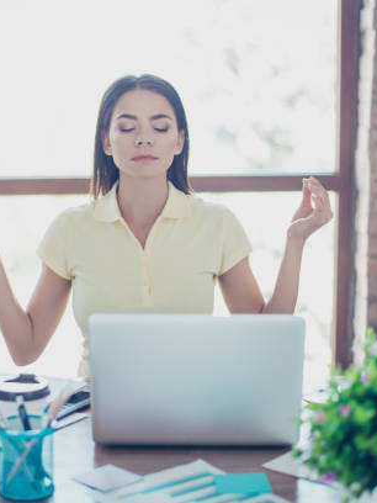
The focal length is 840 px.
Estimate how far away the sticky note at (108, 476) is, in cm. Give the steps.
Edges: (74, 480), (141, 476)
Physical size ≈ 10.1 cm
Size in pixels = sqrt((141 - 74)^2 + (480 - 476)^2) = 67 px
Depth = focal length * physical size / size in pixels = 840 * 10.1 / 67 = 126.6 cm
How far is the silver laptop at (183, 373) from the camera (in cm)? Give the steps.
Edges: (89, 379), (302, 381)
Physical size ≈ 32.6 cm
Size in pixels = sqrt((302 - 89)^2 + (381 - 379)^2) = 213 px
Depth = focal length * physical size / size in pixels = 840 * 32.6 / 213 = 128.6 cm
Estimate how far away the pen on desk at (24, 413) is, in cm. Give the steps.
Edges: (17, 395), (27, 431)
Physical size ≈ 5.4 cm
Size in pixels = sqrt((27 - 17)^2 + (431 - 395)^2) = 37 px
Depth = focal length * physical size / size in pixels = 840 * 5.4 / 37 = 122.6 cm
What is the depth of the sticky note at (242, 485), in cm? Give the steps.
Edges: (214, 484), (269, 484)
Physical size ≈ 8.2 cm
Size in pixels = 269 - 214 = 55 px
Depth = focal length * physical size / size in pixels = 840 * 8.2 / 55 = 125.2 cm
